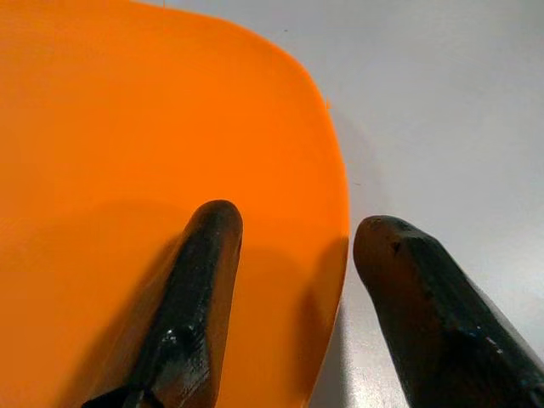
Prompt: Say the depth of the spot at pixel (121, 255). Measure in cm.
Response: ~11.0 centimeters

Prompt: Say the depth of the spot at pixel (219, 252). Measure in cm.
Response: ~7.2 centimeters

Prompt: Say the depth of the spot at pixel (422, 210). Measure in cm.
Response: ~14.1 centimeters

